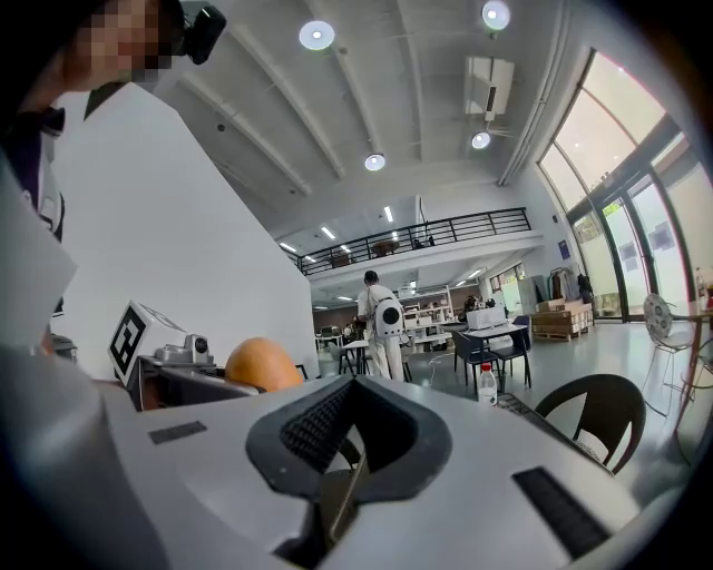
Point (423, 249) further away than point (204, 302)? (yes/no)
Yes.
Estimate the camera's range to point (313, 146). [feet]
12.3 feet.
which is nearer, point (460, 375) or point (433, 140)
Point (460, 375).
